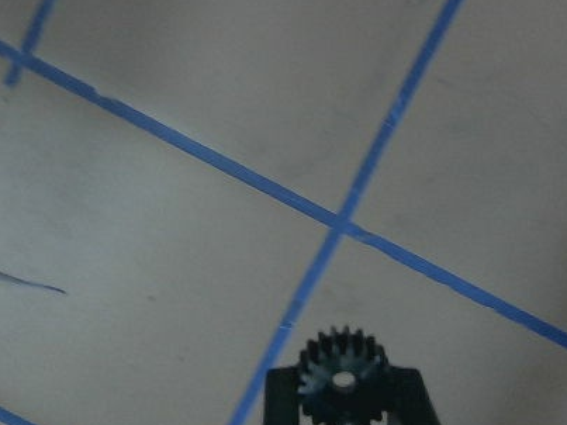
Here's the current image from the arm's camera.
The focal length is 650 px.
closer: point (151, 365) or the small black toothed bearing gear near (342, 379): small black toothed bearing gear near (342, 379)
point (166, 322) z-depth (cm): 47.8
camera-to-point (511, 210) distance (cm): 45.7
